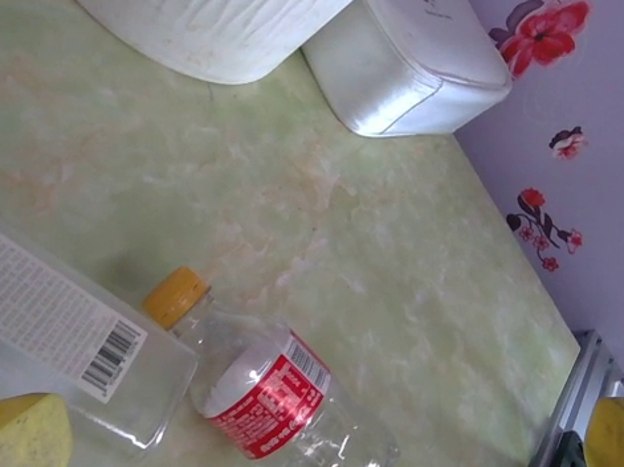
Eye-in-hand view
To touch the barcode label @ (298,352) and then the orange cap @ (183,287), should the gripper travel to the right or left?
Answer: left
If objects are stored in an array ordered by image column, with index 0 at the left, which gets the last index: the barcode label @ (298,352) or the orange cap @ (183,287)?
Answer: the barcode label
